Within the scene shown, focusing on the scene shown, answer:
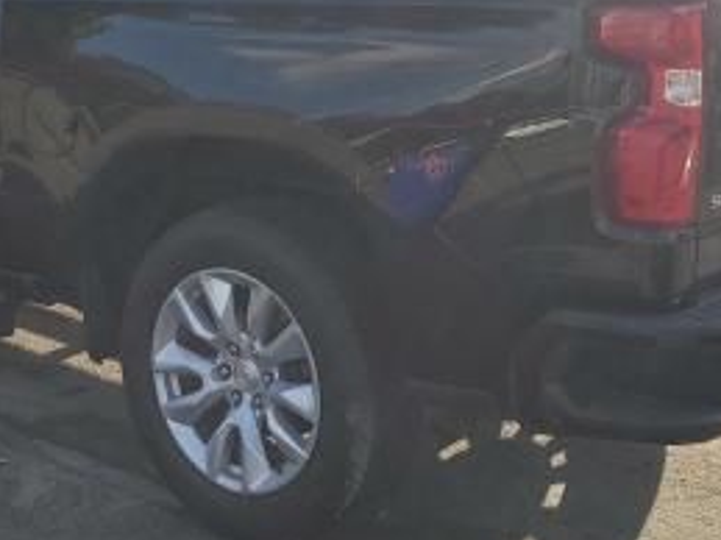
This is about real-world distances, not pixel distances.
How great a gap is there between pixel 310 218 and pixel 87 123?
75cm

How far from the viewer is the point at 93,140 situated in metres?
3.94

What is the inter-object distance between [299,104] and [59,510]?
4.68 feet

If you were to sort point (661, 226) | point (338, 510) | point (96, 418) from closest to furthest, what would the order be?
1. point (661, 226)
2. point (338, 510)
3. point (96, 418)

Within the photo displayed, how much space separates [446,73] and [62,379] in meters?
2.47

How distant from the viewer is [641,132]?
9.91 feet

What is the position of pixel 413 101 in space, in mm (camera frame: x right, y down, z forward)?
(123, -393, 3305)

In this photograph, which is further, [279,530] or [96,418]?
[96,418]

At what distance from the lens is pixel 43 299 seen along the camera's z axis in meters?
4.36

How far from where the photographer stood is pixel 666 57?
3.00 m

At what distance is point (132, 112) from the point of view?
3819mm

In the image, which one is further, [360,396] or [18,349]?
[18,349]

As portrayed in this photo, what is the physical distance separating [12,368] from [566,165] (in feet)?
9.35

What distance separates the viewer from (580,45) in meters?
3.04

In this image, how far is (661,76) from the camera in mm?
3000

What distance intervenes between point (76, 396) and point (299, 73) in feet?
6.45

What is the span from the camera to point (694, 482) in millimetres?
4441

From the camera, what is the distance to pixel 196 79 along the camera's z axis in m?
3.67

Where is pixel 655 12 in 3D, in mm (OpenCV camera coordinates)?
(614, -538, 2980)

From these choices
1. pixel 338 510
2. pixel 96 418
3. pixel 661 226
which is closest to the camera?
pixel 661 226

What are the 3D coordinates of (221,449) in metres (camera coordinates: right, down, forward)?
(-0.38, 0.48, 3.84)

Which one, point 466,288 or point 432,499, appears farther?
point 432,499

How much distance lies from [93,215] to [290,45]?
2.98 ft
